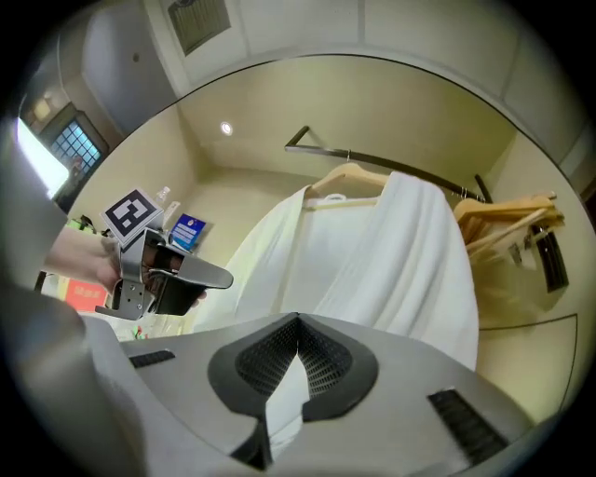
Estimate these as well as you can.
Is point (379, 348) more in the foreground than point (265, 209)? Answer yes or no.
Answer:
Yes.
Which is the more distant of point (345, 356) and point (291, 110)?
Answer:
point (291, 110)
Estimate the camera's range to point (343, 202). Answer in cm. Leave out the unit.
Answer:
29.7
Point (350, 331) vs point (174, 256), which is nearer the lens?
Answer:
point (350, 331)
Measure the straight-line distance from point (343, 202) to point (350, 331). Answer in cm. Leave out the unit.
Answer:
26.8
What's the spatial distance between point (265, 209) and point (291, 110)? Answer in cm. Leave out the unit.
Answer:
45.8
